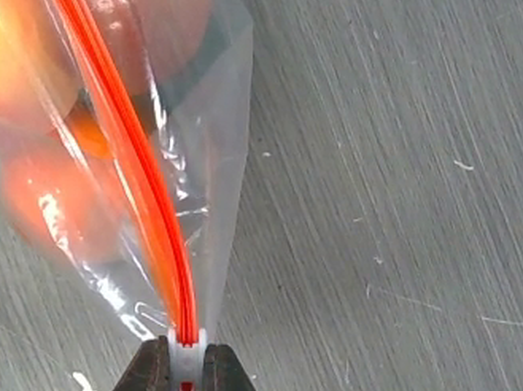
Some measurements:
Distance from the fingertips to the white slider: 0.9 centimetres.
